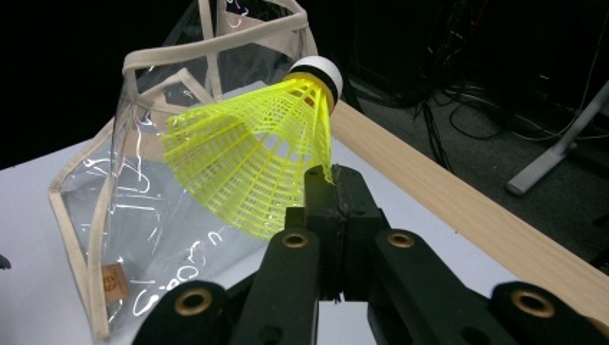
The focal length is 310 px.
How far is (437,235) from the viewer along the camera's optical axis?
0.338 meters

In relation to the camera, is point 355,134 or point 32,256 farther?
point 355,134

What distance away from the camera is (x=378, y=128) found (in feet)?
1.646

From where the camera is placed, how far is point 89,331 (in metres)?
0.265

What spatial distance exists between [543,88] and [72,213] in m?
1.909

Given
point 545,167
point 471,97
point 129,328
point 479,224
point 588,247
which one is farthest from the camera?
point 471,97

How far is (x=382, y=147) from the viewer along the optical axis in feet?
1.539

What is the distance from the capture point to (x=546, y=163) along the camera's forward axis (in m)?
1.305

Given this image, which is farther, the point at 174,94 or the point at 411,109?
the point at 411,109

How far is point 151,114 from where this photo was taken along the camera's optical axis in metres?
0.296

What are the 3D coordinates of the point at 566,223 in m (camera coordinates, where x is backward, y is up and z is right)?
(-1.137, -0.189, 0.964)

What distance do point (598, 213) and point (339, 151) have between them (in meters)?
1.304

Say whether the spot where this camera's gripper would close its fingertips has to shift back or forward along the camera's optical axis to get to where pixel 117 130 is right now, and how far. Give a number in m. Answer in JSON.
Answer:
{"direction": "forward", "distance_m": 0.130}

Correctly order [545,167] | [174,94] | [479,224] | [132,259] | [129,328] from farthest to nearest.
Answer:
1. [545,167]
2. [479,224]
3. [174,94]
4. [132,259]
5. [129,328]

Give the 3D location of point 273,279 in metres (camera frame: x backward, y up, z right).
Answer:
(-0.060, -0.021, -0.006)

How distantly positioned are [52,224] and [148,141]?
16.3 cm

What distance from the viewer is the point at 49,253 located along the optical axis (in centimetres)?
31.4

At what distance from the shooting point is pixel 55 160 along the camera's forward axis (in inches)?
15.91

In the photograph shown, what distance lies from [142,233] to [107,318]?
3.48 inches

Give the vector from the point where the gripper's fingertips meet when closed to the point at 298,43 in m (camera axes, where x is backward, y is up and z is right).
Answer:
(-0.127, 0.105, -0.013)

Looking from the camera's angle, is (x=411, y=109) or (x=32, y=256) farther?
(x=411, y=109)

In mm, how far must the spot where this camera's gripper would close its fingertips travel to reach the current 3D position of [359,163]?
311

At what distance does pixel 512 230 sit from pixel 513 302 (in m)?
0.377

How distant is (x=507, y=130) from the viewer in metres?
1.509

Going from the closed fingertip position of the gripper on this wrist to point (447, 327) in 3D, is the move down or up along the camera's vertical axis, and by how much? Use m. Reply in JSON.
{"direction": "down", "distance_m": 0.018}

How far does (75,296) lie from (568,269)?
49.6 cm

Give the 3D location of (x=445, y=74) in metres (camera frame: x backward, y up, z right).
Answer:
(-1.655, 0.522, 0.755)
